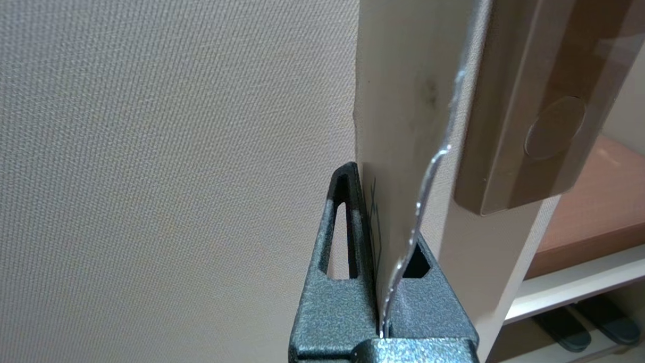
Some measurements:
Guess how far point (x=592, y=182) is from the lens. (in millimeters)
704 millimeters or so.
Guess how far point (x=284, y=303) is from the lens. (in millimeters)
221 millimeters or so.
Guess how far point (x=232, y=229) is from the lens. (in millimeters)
175 millimeters or so.
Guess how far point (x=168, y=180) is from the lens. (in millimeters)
149 millimeters or so.
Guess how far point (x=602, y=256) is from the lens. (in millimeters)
661 millimeters or so.
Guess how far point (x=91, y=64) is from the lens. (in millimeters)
118 millimeters or so.
